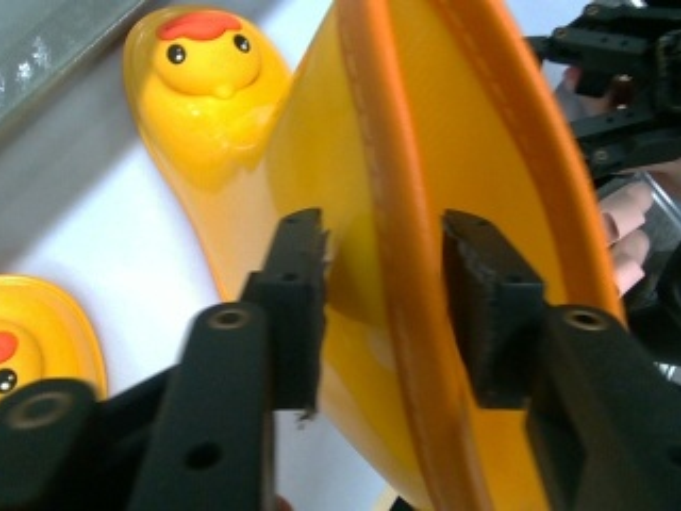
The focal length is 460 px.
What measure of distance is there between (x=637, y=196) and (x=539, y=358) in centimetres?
132.9

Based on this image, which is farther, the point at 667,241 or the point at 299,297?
the point at 667,241

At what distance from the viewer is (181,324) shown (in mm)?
242

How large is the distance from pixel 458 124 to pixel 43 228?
197mm

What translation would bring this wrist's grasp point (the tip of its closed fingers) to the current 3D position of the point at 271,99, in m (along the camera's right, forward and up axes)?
(-0.040, 0.113, 0.070)

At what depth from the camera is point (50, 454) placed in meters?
0.053

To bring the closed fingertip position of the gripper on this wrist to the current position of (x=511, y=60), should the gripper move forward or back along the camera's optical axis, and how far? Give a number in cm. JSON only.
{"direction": "forward", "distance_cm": 3.0}

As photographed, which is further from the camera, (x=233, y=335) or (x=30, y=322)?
(x=30, y=322)

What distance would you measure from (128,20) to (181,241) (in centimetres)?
11.5

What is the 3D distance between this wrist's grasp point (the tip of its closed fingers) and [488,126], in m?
0.074

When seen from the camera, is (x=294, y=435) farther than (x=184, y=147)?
Yes

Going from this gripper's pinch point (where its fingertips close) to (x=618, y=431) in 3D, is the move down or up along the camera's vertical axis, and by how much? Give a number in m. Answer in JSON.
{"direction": "down", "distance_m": 0.025}

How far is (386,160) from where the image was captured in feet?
0.280

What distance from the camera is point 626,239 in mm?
1129

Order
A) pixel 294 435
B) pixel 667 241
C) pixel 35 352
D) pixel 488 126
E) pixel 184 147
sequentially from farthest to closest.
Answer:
pixel 667 241 > pixel 294 435 > pixel 184 147 > pixel 35 352 > pixel 488 126

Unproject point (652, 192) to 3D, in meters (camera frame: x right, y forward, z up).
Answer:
(0.829, 1.197, 0.167)

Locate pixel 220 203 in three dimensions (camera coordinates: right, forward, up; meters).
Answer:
(-0.056, 0.217, 0.024)

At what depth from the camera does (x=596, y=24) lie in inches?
10.19

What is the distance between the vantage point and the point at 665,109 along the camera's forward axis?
0.763ft

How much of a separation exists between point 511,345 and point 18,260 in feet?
0.750

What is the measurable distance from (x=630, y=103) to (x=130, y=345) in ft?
1.011

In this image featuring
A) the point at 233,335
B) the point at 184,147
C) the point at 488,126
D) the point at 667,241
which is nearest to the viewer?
the point at 233,335

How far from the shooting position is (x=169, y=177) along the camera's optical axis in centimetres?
23.2

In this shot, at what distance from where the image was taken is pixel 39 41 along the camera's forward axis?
0.222 meters

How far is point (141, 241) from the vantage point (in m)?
0.237

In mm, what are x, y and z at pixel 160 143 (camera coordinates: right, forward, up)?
(-84, 219, 52)

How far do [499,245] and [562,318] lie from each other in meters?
0.022
